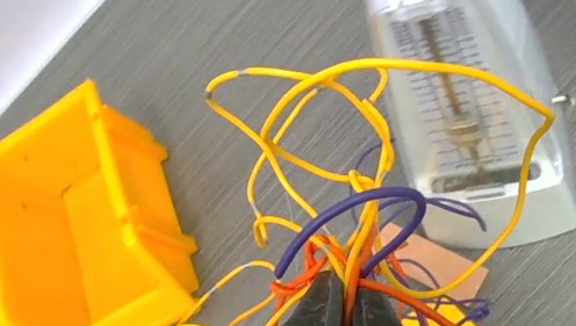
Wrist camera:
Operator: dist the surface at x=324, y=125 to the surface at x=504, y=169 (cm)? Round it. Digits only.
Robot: 17
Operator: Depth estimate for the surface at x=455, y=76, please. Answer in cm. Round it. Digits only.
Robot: 23
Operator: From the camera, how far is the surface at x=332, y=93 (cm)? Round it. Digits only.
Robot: 45
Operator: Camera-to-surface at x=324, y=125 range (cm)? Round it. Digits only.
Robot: 44
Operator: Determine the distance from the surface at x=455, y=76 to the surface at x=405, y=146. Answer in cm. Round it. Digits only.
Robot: 7
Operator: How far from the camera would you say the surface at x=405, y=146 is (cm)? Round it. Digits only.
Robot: 30
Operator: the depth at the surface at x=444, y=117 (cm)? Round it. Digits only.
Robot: 26
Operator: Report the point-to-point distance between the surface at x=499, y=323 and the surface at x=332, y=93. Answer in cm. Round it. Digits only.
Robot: 21
